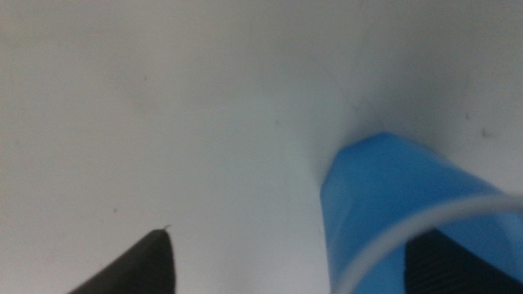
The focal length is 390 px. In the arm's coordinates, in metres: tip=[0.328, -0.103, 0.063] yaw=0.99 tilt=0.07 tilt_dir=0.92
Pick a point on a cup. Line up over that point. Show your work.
Cup: pixel (390, 190)
Going straight down, the gripper lands at: (280, 184)
Gap right in the image ≈ 0.040 m
Gap up in the image ≈ 0.003 m
Image right, in the arm's axes = (cos(yaw), sin(yaw)) = (cos(0.99), sin(0.99)) = (0.549, 0.836)
Image up, in the arm's axes = (-sin(yaw), cos(yaw)) = (-0.836, 0.549)
Move = gap right × image right + gap up × image up = 0.040 × (0.549, 0.836) + 0.003 × (-0.836, 0.549) = (0.019, 0.035) m
New position = tip + move = (0.328, -0.103) + (0.019, 0.035) = (0.347, -0.068) m
Length of the move = √(0.019² + 0.035²) = 0.040 m
Lined up already (within 0.02 m)? 0.040 ≥ 0.02, so no
